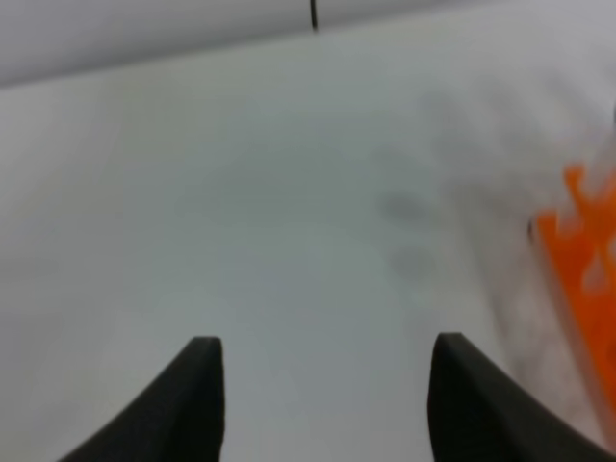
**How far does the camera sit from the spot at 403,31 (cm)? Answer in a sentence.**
The z-distance from the camera to the spot at 403,31 is 43.9cm.

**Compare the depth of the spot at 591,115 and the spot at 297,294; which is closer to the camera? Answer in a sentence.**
Comparing the spot at 591,115 and the spot at 297,294, the smaller distance from the camera belongs to the spot at 297,294.

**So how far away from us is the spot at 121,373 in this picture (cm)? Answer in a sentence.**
In this image, the depth of the spot at 121,373 is roughly 28.5cm.

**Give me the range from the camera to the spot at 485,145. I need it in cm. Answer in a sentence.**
The spot at 485,145 appears at a camera distance of 36.2cm.

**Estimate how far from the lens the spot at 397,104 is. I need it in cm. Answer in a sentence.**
Seen from the camera, the spot at 397,104 lies at a depth of 39.5cm.

